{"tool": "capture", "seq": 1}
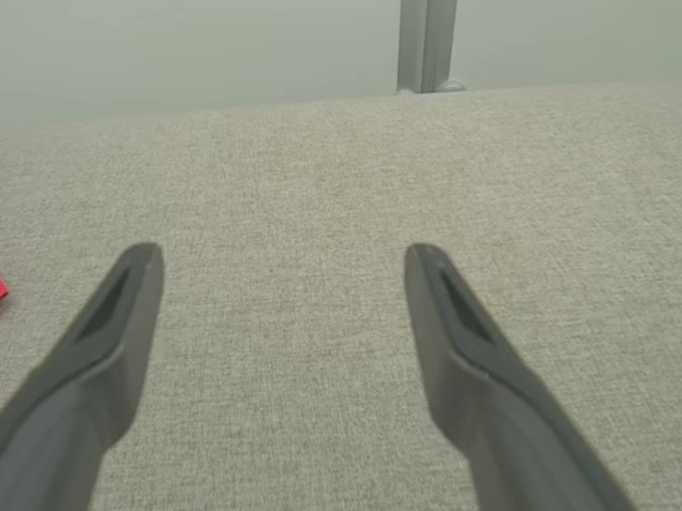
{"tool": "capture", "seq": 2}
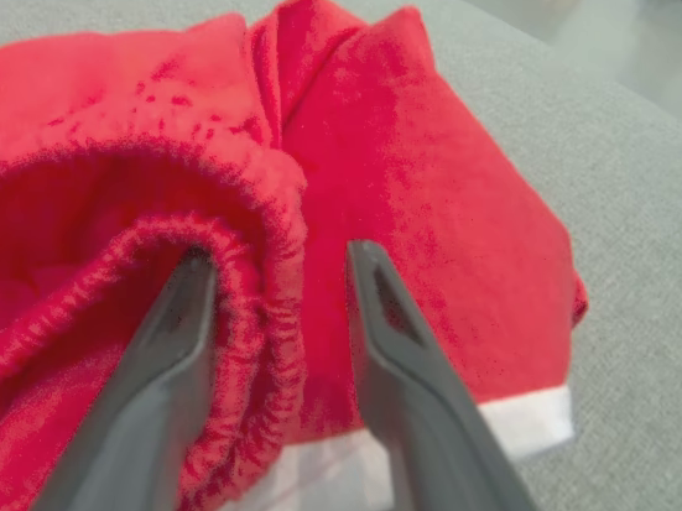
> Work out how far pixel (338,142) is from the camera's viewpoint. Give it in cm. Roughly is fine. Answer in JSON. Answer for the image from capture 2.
{"value_cm": 15}
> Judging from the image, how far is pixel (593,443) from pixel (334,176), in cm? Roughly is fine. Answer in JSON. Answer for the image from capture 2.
{"value_cm": 12}
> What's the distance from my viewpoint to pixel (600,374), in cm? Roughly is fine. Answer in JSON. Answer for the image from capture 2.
{"value_cm": 23}
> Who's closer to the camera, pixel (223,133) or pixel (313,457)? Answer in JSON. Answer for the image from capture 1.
{"value": "pixel (313,457)"}
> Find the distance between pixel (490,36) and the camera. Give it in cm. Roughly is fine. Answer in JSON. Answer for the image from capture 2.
{"value_cm": 50}
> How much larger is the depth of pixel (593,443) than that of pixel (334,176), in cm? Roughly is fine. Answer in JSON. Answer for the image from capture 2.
{"value_cm": 5}
